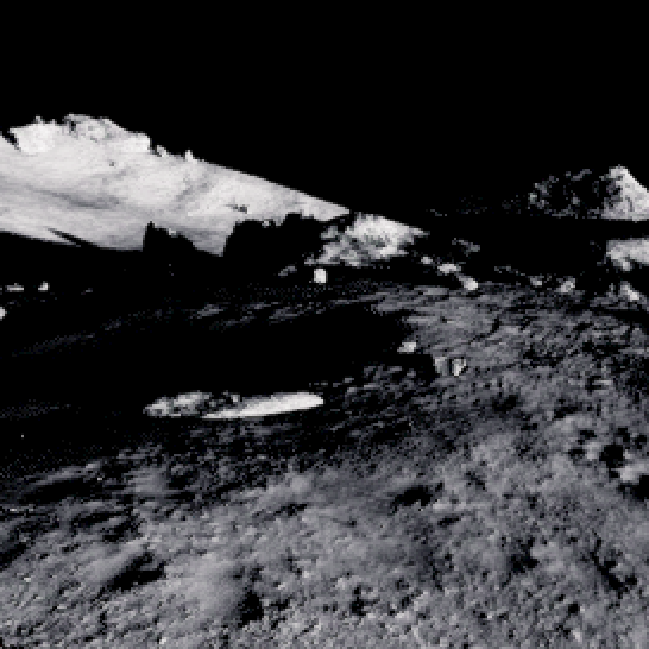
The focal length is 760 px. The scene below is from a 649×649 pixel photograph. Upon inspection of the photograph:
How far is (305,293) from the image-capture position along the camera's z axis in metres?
25.2

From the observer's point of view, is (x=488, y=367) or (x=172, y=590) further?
(x=488, y=367)

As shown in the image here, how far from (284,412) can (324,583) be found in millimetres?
5926

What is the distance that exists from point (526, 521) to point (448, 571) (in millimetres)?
1928

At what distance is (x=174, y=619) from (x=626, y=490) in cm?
759

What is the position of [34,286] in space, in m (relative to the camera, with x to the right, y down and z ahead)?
(-8.59, -1.13, 24.70)

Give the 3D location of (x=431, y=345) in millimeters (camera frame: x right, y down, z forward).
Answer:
(2766, 562, 18693)

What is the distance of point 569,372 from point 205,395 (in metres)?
9.31

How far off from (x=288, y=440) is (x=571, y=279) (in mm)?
21600

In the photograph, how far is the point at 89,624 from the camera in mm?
6254

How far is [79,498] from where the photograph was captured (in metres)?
8.50

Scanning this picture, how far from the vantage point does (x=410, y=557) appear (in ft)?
27.2

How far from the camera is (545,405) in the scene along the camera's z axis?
15.1 metres

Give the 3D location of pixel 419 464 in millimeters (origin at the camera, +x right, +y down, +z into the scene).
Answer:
(1467, 2082, 11120)

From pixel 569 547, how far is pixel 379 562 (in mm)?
2579

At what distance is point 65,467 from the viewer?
9.36 metres

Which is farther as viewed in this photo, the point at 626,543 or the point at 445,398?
the point at 445,398

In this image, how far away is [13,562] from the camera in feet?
23.0

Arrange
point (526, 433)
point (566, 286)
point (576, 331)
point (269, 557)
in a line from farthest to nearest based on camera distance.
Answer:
1. point (566, 286)
2. point (576, 331)
3. point (526, 433)
4. point (269, 557)

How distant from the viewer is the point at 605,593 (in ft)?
26.1

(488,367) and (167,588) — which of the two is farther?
(488,367)

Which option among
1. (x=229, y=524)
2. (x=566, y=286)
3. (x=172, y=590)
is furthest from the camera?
(x=566, y=286)

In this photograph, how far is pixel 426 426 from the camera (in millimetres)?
13059
